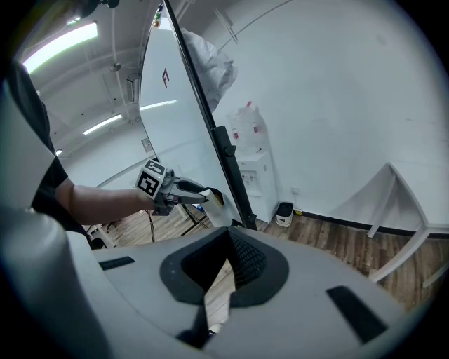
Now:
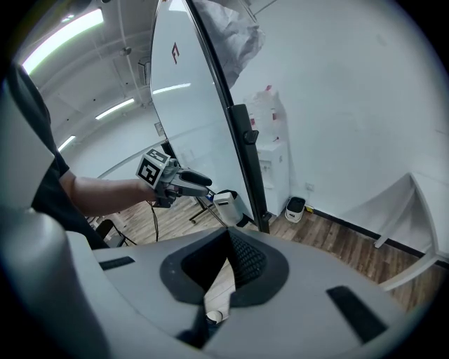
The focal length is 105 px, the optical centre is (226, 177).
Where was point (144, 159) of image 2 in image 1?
[143, 172]
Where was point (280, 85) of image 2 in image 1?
[259, 100]
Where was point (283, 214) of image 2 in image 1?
[273, 220]
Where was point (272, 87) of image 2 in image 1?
[252, 103]
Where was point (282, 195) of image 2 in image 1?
[270, 202]
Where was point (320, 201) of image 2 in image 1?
[308, 203]
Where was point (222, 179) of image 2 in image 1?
hidden
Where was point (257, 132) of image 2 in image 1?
[234, 146]
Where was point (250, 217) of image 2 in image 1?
[238, 221]
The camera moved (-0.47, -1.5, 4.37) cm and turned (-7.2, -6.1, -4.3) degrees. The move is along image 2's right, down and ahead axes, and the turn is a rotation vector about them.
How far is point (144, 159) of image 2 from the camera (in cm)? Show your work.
In image 1: (143, 172)
Lens distortion: too large to triangulate
Depth by eye ~ 21.7 cm
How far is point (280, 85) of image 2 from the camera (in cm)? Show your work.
In image 1: (259, 100)
Lens distortion: too large to triangulate
Depth by eye ~ 68.4 cm
